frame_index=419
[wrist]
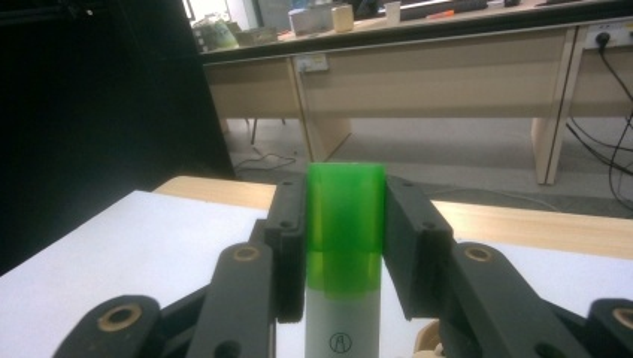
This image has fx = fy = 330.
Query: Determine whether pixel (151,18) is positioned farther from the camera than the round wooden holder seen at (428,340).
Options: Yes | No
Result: Yes
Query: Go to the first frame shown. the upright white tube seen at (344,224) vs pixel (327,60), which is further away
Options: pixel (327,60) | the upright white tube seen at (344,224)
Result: pixel (327,60)
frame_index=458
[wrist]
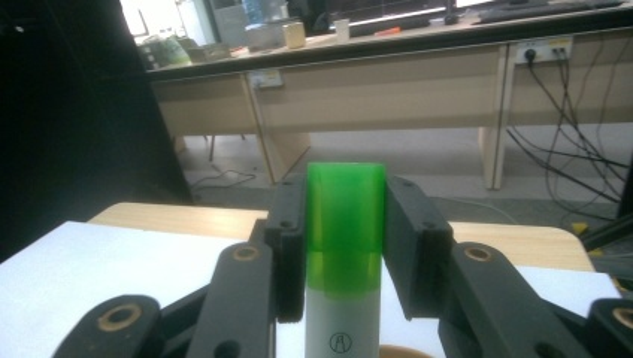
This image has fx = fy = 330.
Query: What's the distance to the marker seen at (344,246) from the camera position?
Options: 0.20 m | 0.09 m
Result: 0.09 m
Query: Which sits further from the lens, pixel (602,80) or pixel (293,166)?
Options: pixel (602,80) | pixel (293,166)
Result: pixel (293,166)
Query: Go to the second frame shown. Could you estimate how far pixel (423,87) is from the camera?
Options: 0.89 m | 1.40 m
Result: 1.40 m
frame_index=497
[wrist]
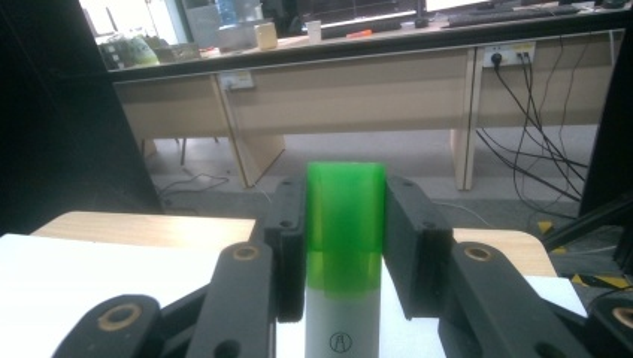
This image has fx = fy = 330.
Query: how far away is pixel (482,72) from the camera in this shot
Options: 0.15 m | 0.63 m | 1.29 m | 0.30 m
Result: 1.29 m
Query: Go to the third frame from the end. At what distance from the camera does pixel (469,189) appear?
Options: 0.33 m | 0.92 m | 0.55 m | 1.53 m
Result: 1.53 m
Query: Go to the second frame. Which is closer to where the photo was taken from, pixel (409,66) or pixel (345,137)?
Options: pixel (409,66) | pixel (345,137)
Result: pixel (409,66)
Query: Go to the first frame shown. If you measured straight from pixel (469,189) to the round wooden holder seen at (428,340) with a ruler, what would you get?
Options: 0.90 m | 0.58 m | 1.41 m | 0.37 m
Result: 1.41 m
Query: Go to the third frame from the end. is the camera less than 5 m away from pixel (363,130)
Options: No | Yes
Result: Yes
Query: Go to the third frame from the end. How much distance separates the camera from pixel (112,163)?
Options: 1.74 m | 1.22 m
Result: 1.22 m
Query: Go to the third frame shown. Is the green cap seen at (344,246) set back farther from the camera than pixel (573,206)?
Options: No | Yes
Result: No
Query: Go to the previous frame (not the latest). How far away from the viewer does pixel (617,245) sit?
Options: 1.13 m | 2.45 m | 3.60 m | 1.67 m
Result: 1.13 m
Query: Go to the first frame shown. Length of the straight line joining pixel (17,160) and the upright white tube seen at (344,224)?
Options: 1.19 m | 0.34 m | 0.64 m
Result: 1.19 m
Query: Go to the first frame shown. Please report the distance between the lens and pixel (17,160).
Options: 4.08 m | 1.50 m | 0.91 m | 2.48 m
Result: 0.91 m
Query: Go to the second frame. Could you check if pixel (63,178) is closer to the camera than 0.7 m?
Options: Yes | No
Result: No
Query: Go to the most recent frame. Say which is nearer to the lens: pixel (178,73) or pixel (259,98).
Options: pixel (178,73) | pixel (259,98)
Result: pixel (178,73)
